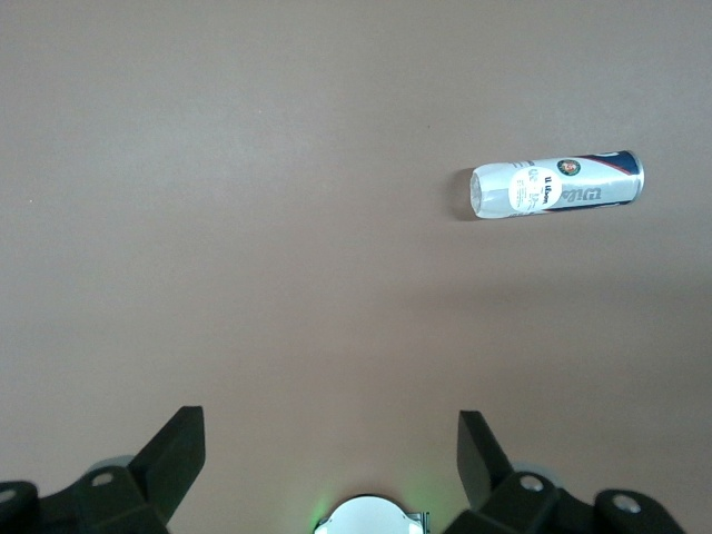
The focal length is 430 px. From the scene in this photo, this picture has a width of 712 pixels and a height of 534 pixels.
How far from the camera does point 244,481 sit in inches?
28.82

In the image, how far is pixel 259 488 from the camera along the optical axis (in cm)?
73.5

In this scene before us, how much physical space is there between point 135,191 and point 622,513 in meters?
0.69

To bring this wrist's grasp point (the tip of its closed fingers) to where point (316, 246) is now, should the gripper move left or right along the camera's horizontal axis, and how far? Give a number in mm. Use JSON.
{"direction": "left", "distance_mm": 54}

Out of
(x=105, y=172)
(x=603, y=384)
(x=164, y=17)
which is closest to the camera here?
(x=164, y=17)

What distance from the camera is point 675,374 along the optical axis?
69.8 centimetres

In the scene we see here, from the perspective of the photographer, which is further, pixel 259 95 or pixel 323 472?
pixel 323 472

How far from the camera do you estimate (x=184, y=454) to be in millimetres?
132

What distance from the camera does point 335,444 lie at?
2.358 feet

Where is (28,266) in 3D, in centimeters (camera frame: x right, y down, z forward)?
(-50.7, -0.8, 65.5)

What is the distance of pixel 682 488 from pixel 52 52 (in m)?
1.20

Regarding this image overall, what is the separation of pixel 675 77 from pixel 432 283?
0.45 metres

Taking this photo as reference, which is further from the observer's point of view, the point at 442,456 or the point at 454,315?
the point at 442,456

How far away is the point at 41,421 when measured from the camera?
70.8 centimetres

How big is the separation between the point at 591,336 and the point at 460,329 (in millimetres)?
212

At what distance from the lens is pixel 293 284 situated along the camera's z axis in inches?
26.08

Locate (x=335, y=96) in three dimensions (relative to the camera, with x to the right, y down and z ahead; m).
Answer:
(-0.034, -0.248, 0.607)

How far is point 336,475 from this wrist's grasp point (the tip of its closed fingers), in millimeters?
635

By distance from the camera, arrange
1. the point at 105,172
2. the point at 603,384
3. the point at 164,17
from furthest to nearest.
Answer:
the point at 603,384, the point at 105,172, the point at 164,17

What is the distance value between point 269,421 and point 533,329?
1.481 ft

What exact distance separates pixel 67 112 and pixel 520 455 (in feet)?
2.89

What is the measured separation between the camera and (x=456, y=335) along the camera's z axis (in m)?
0.68

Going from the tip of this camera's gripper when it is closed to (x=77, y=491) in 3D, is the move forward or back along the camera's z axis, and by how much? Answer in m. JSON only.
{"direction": "back", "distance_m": 0.065}

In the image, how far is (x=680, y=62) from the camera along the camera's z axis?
602mm

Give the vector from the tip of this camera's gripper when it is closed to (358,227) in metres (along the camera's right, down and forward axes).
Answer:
(0.009, -0.128, 0.481)

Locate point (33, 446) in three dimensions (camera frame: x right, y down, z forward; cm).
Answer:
(-54.6, 29.3, 71.7)

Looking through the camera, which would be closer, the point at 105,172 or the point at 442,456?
the point at 105,172
